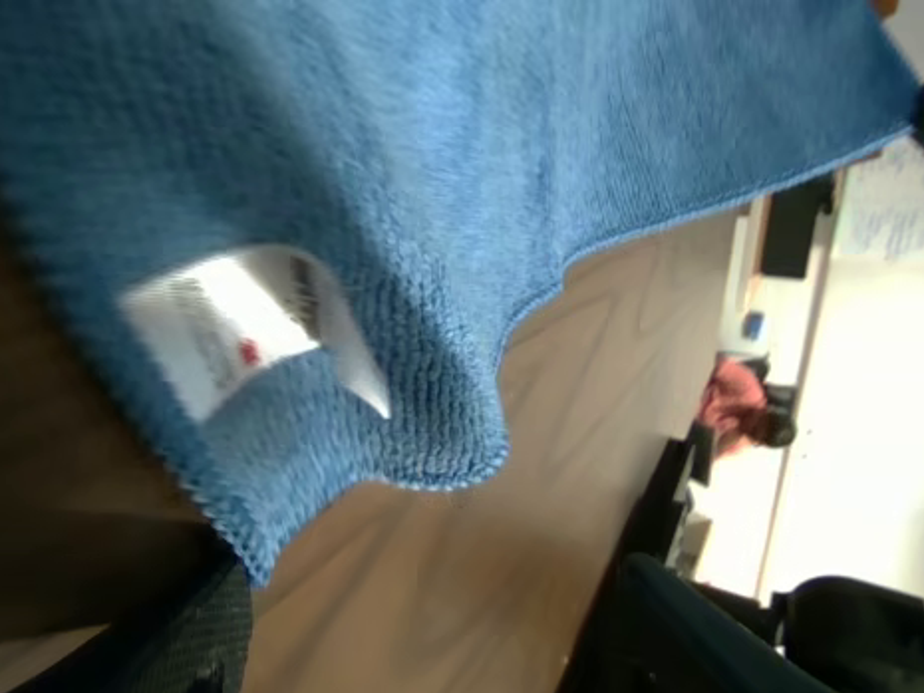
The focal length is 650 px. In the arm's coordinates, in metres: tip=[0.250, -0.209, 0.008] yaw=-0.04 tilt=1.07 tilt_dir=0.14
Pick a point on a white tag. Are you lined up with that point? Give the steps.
White tag: pixel (233, 314)
Spot straight below the gripper: (300, 544)
Error right in the picture ≈ -0.010 m
Error up in the picture ≈ 0.041 m
Picture right, in the arm's axes = (cos(yaw), sin(yaw)) = (cos(-0.04), sin(-0.04)) = (0.999, -0.040)
Picture up, in the arm's axes = (-sin(yaw), cos(yaw)) = (0.040, 0.999)
Move = error right * picture right + error up * picture up = -0.010 * (0.999, -0.040) + 0.041 * (0.040, 0.999) = (-0.008, 0.041) m
New position = tip + move = (0.250, -0.209) + (-0.008, 0.041) = (0.242, -0.168) m
Distance to move = sqrt((-0.008)^2 + 0.041^2) = 0.042 m
Lined up (within 0.02 m)? 0.042 >= 0.02, so no
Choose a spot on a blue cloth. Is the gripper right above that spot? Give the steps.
Blue cloth: pixel (442, 139)
Spot straight below the gripper: (300, 544)
Error right in the picture ≈ 0.047 m
Error up in the picture ≈ 0.065 m
Picture right, in the arm's axes = (cos(yaw), sin(yaw)) = (cos(-0.04), sin(-0.04)) = (0.999, -0.040)
Picture up, in the arm's axes = (-sin(yaw), cos(yaw)) = (0.040, 0.999)
Move = error right * picture right + error up * picture up = 0.047 * (0.999, -0.040) + 0.065 * (0.040, 0.999) = (0.050, 0.063) m
New position = tip + move = (0.250, -0.209) + (0.050, 0.063) = (0.300, -0.146) m
Distance to move = sqrt(0.050^2 + 0.063^2) = 0.080 m
Lined up (within 0.02 m)? 0.080 >= 0.02, so no
